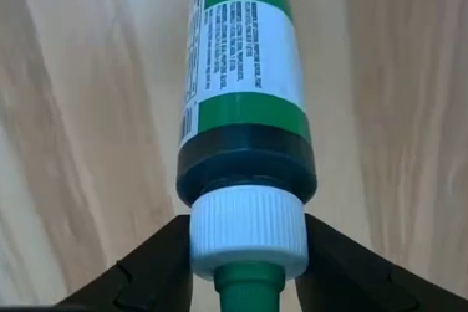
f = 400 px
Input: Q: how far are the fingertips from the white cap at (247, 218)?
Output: Estimated at 2.7cm.
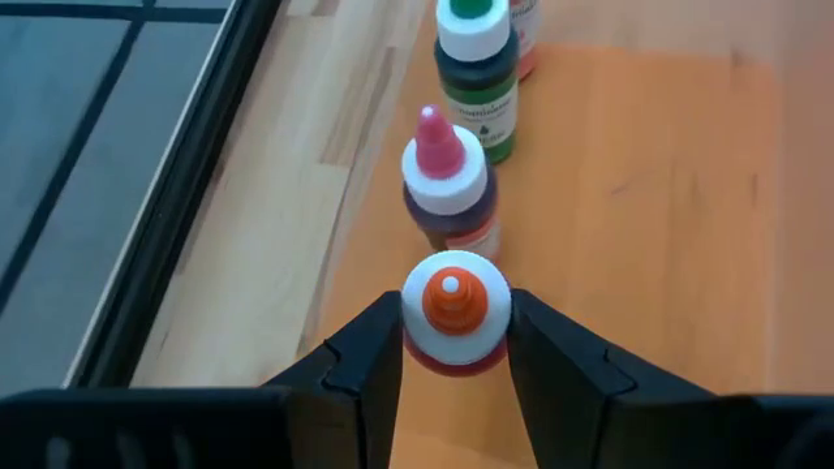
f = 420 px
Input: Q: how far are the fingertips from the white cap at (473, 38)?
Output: Estimated at 10.4cm.
